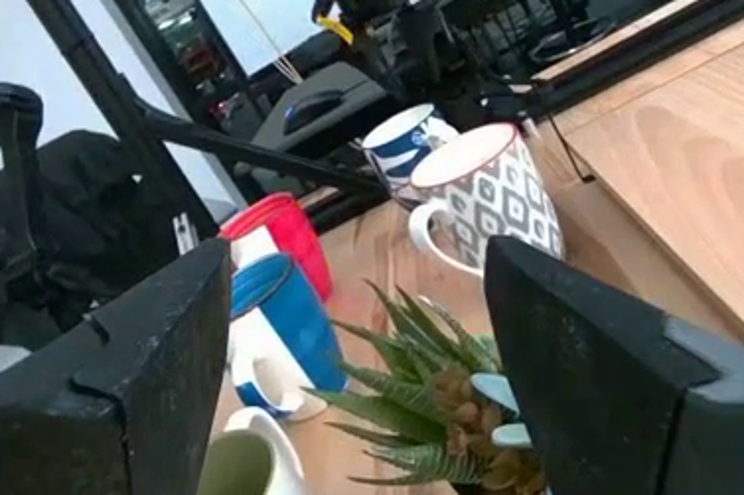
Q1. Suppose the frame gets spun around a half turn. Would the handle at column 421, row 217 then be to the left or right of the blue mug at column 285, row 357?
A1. left

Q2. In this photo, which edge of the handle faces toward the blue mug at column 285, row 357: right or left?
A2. left

